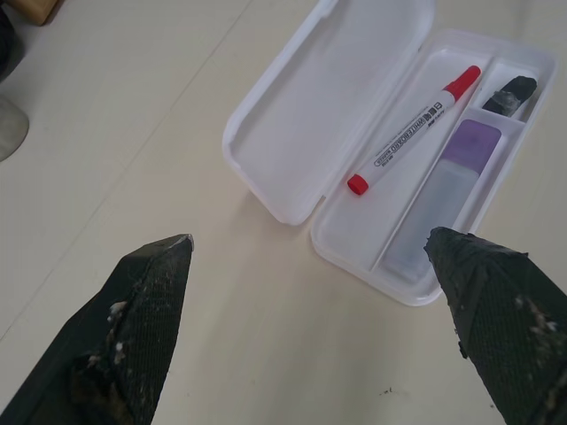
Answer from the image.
Query: The point at [174, 119] or the point at [139, 283], which one's closer? Tell me briefly.
Result: The point at [139, 283].
Query: Report the depth value at the point at [529, 283]. Tell me briefly.
Result: The depth is 6.7 cm.
Query: Would you say the point at [346, 33] sits under 10 cm away from the camera? True or false?
Result: False
Query: How much further away from here is the point at [11, 96] than the point at [165, 100]? Tell me briefly.
Result: Around 6.7 cm, I think.
Query: If I'm looking through this camera, how far away is the point at [538, 170]? Tell me briefly.
Result: The point at [538, 170] sits about 22.1 cm away.
Query: how far between the point at [11, 96] and the point at [529, 283]
Tell me briefly.
Result: Looks like 50.5 cm.
